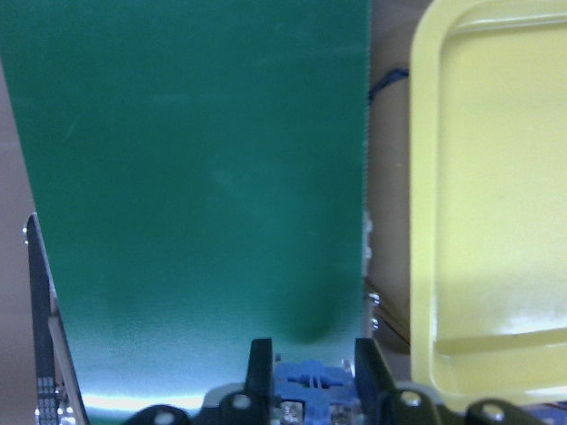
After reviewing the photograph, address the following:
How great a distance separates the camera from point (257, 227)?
7.57 inches

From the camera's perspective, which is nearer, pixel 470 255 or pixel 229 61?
pixel 229 61

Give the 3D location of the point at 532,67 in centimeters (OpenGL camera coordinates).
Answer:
(14.1, 8.2, -23.6)

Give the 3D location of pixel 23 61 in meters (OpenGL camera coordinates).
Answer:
(-0.105, 0.061, -0.169)

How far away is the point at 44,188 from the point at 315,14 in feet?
0.451

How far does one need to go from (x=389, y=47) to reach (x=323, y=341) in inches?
6.45

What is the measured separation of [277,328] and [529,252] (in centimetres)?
17.8

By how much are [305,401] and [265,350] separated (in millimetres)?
21

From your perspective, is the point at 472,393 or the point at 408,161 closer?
the point at 408,161

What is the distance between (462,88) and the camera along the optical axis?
24.0 cm

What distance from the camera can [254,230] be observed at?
0.632 feet

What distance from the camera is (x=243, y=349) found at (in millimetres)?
213

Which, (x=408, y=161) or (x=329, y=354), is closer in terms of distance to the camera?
(x=329, y=354)

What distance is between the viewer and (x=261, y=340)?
6.12 inches

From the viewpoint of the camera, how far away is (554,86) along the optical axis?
23.9cm

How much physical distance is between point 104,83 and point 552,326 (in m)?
0.316

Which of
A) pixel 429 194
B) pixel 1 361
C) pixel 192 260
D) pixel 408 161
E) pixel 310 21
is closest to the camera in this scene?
pixel 310 21

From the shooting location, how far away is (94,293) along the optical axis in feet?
0.665

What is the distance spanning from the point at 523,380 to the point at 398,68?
223 mm

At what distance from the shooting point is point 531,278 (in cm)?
27.9

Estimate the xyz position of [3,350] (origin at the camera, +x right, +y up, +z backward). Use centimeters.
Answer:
(-19.8, -9.8, -29.7)

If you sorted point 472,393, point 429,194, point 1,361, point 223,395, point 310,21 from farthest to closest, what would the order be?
1. point 1,361
2. point 472,393
3. point 429,194
4. point 310,21
5. point 223,395

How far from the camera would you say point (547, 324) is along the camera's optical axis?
290 mm
